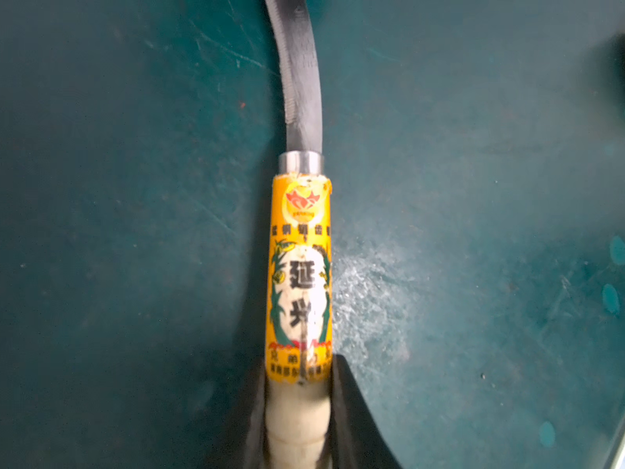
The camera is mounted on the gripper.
the depth at the spot at pixel (306,230)?
1. 8.2 centimetres
2. 5.3 centimetres
1

What depth does the camera see the spot at pixel (85,303) at?
1. 4.4 centimetres
2. 7.8 centimetres
3. 1.4 centimetres
4. 2.5 centimetres
2

What depth does the camera see the spot at pixel (542,411) at?
1. 14.0 centimetres
2. 63.0 centimetres
3. 29.7 centimetres
1

